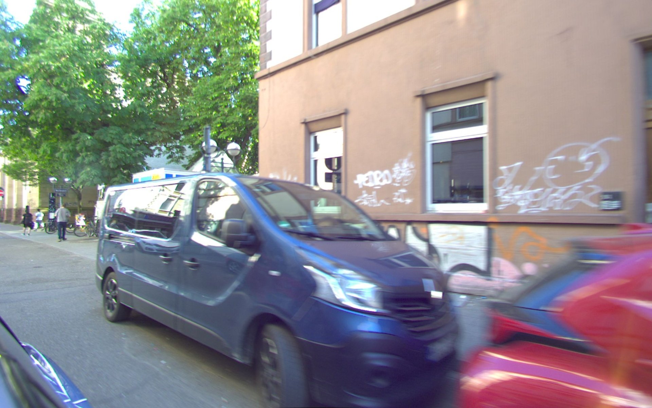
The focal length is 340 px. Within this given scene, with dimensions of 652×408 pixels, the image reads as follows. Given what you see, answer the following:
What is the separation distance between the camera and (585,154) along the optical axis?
466 centimetres

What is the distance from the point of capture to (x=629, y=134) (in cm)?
434

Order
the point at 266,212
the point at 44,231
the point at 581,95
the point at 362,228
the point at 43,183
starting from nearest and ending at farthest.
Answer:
the point at 266,212 < the point at 362,228 < the point at 581,95 < the point at 44,231 < the point at 43,183

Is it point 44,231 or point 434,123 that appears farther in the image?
point 44,231

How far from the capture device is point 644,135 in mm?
4293

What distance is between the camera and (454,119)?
7.67 meters

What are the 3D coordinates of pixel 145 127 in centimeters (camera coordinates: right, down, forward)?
(-872, -363, 1680)

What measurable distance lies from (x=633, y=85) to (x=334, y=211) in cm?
428

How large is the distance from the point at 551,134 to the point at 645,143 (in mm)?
1010

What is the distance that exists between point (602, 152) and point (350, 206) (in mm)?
3568

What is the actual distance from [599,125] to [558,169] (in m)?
0.71

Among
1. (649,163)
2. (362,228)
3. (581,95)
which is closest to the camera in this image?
(362,228)

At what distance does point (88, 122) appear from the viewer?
1474 centimetres

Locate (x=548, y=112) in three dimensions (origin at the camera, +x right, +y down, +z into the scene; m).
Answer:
(3.32, -1.28, 4.95)

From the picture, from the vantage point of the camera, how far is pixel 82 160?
581 inches

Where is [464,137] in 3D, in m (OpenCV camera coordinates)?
(2.48, -1.10, 5.88)

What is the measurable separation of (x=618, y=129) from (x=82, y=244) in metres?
18.2

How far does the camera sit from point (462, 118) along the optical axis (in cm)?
759

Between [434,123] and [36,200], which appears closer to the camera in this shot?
[434,123]

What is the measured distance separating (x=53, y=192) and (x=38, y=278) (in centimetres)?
2668

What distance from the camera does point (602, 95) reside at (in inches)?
178

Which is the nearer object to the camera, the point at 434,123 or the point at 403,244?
the point at 403,244

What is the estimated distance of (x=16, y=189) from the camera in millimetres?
34827
